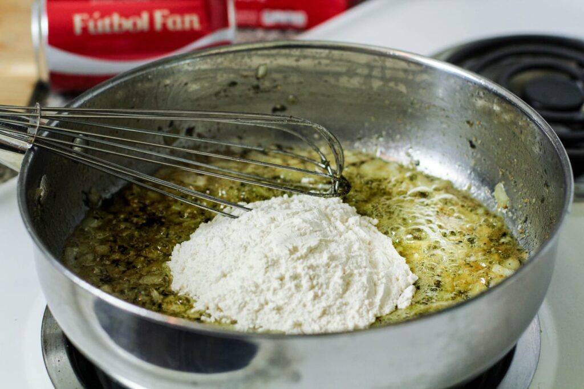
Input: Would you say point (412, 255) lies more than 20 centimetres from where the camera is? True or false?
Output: true
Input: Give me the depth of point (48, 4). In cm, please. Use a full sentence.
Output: Measured from the camera, point (48, 4) is 64.6 centimetres away.
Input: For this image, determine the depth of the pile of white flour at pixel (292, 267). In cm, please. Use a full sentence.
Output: Judging by eye, the pile of white flour at pixel (292, 267) is 43.7 centimetres from the camera.
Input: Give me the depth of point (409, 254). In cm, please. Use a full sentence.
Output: From the lens, point (409, 254) is about 49.4 centimetres away.
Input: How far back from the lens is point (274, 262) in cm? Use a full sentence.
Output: Measured from the camera, point (274, 262) is 44.0 centimetres away.
